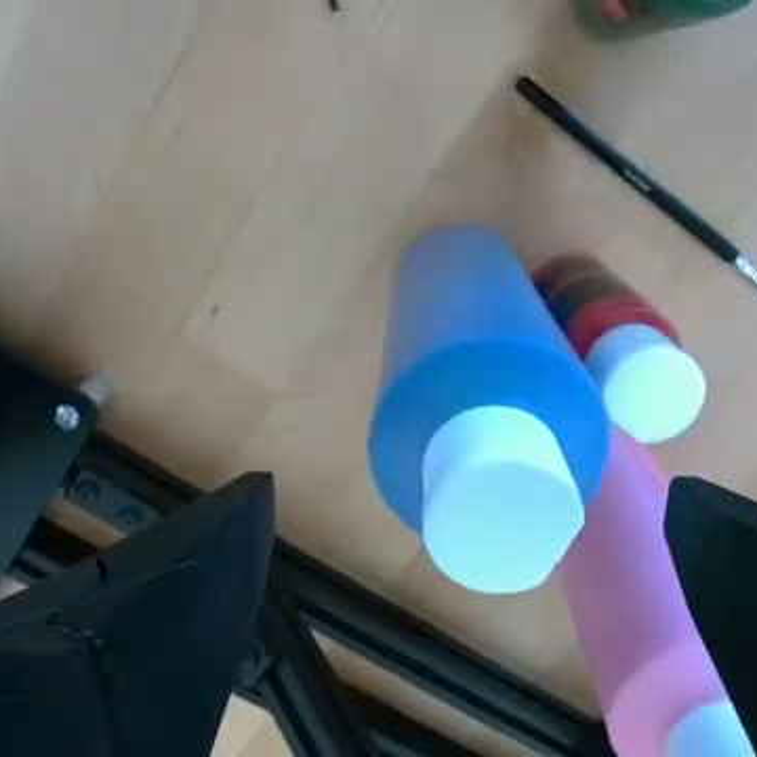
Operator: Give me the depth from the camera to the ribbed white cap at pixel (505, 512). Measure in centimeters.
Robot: 11.6 centimeters
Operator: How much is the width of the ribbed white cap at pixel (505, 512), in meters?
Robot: 0.027 meters
